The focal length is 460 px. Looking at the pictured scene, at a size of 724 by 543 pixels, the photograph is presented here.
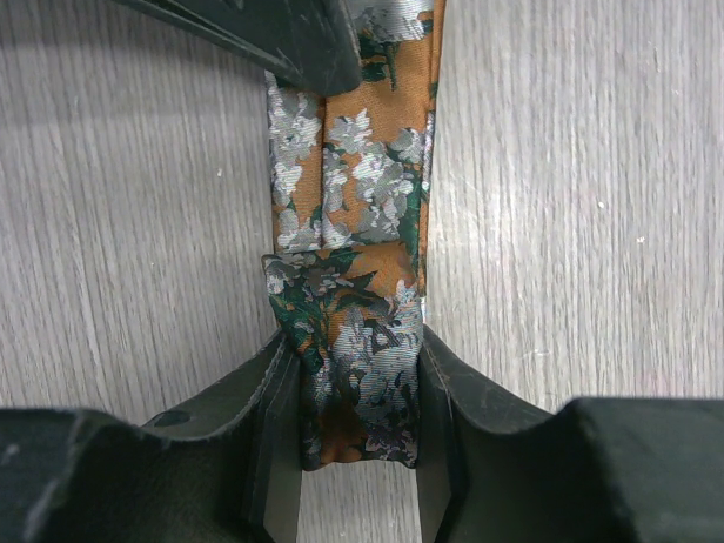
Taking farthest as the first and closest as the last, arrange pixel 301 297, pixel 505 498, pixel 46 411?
pixel 301 297 > pixel 505 498 > pixel 46 411

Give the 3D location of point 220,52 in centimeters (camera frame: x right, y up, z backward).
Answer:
(-4.4, 6.9, -14.5)

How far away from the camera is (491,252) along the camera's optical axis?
154 mm

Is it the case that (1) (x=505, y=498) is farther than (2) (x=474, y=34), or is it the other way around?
(2) (x=474, y=34)

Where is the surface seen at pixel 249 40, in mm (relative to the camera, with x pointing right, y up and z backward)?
(-28, 57, -115)

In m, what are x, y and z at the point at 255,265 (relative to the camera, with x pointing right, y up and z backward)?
(-0.035, 0.002, -0.153)

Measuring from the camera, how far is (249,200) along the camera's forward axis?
15.0 centimetres

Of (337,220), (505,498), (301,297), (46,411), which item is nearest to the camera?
(46,411)

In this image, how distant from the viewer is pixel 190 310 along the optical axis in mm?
154

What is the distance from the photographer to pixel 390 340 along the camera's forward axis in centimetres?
11.3

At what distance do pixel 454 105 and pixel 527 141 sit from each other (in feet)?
0.088

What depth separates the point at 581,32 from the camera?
14.7cm

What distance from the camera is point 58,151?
14.8 centimetres

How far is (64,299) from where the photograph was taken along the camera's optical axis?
153mm

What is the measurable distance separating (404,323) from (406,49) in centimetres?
8.1

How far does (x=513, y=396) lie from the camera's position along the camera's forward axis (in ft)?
0.281

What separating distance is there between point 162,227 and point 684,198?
0.174 meters

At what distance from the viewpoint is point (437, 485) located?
0.289ft

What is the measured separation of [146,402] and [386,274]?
9.8 centimetres

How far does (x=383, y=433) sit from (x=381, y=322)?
0.029m

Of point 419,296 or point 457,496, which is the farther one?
point 419,296

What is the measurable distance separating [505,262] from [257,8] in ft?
0.342
